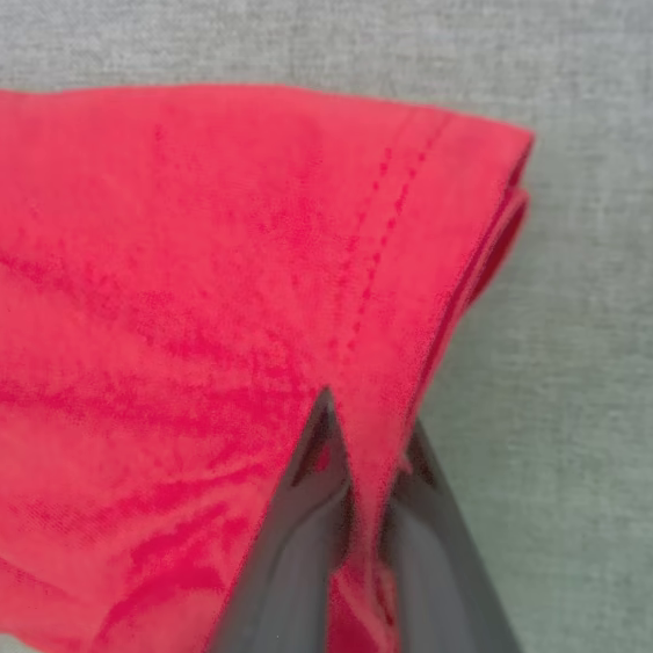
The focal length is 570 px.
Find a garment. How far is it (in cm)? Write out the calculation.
Position in the image: (1, 307)
Edges: (31, 644), (75, 91)
Size in pixels = √((75 − 31)² + (644 − 91)²) = 555 px
Actual size ≈ 13.7 cm
Depth = focal length × actual size / size in pixels = 570 × 13.7 / 555 = 14.1 cm
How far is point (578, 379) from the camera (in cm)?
11.0
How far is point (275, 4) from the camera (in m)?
0.113
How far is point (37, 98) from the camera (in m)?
0.121
